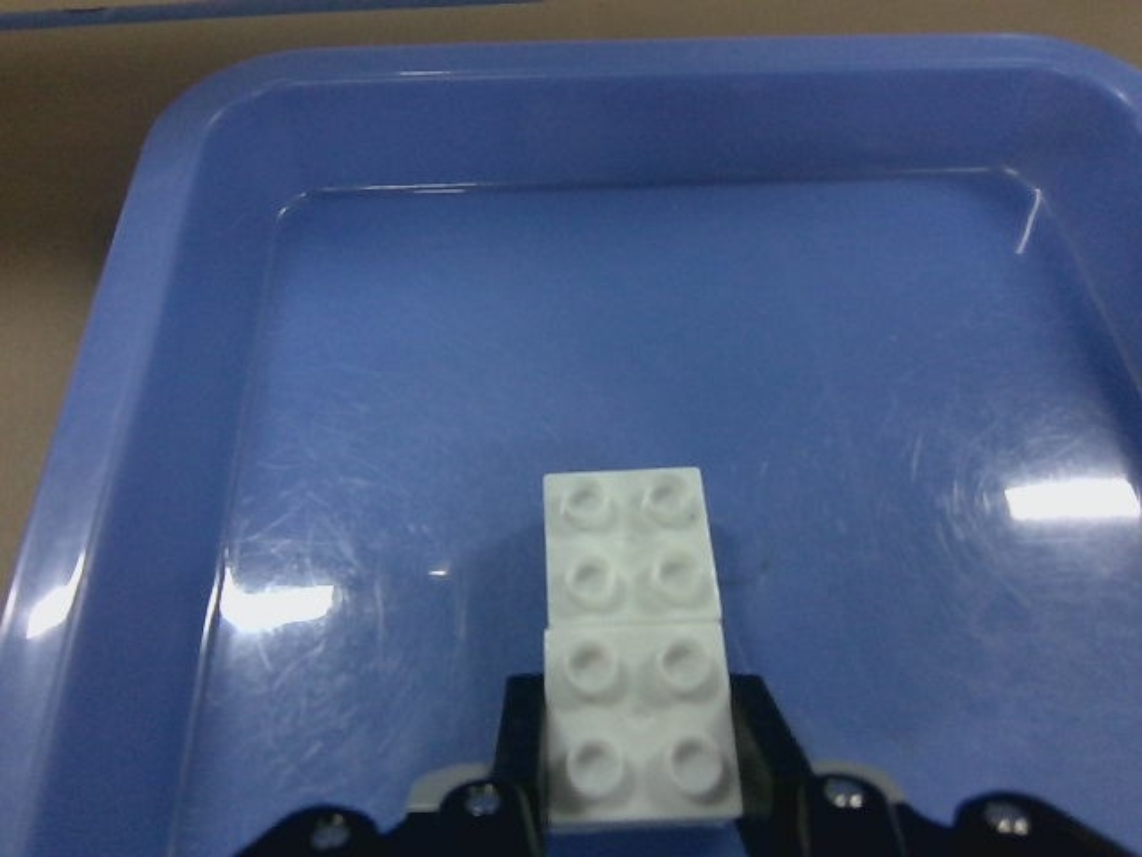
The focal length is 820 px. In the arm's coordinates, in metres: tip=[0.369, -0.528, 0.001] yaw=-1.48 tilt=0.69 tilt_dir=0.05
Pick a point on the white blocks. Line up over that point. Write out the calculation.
White blocks: at (636, 606)
Spot straight below the gripper: (637, 733)
Gap right in the image ~ 0.000 m
Gap up in the image ~ 0.018 m
Image right, in the arm's axes = (cos(yaw), sin(yaw)) = (cos(-1.48), sin(-1.48)) = (0.091, -0.996)
Image up, in the arm's axes = (-sin(yaw), cos(yaw)) = (0.996, 0.091)
Move = gap right * image right + gap up * image up = 0.000 * (0.091, -0.996) + 0.018 * (0.996, 0.091) = (0.018, 0.002) m
New position = tip + move = (0.369, -0.528) + (0.018, 0.002) = (0.387, -0.526) m
Length of the move = sqrt(0.018**2 + 0.002**2) = 0.018 m
Already lined up (within 0.02 m)? 0.018 < 0.02, so yes
